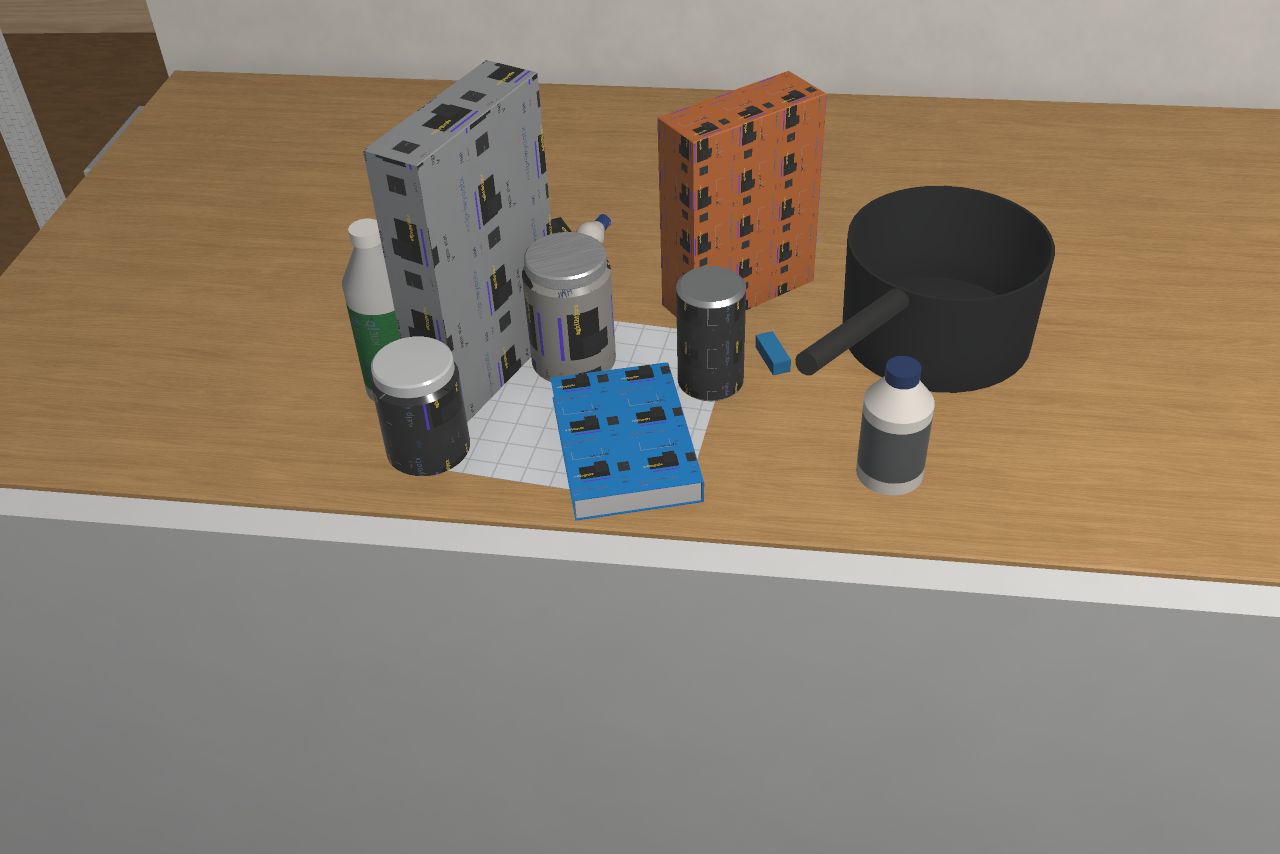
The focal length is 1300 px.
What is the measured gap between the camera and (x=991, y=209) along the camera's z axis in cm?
134.1

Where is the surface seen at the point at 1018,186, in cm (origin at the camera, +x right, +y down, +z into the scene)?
(45.4, -28.8, 155.4)

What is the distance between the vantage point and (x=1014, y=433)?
1.23m

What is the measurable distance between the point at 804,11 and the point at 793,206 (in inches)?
17.85

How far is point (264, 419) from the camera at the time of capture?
1284 millimetres

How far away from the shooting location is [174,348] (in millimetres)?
1373

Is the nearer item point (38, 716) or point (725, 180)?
point (38, 716)

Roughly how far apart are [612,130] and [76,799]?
106.6 cm

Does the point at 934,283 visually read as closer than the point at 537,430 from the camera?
No

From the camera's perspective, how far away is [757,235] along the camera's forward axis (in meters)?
1.33

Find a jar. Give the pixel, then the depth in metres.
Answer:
[569, 305], 1.231 metres

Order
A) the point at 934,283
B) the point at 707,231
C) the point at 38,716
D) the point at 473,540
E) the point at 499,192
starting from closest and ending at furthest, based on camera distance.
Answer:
the point at 473,540, the point at 38,716, the point at 499,192, the point at 707,231, the point at 934,283

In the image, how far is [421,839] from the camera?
0.90 metres

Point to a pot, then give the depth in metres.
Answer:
[943, 263], 1.405 metres

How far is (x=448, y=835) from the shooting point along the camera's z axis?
887 mm

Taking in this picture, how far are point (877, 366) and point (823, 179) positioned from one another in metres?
0.37

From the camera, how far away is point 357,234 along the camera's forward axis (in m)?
1.18

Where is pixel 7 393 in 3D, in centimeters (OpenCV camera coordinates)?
(-64.7, -3.4, 132.7)

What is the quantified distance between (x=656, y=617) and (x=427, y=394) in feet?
1.67
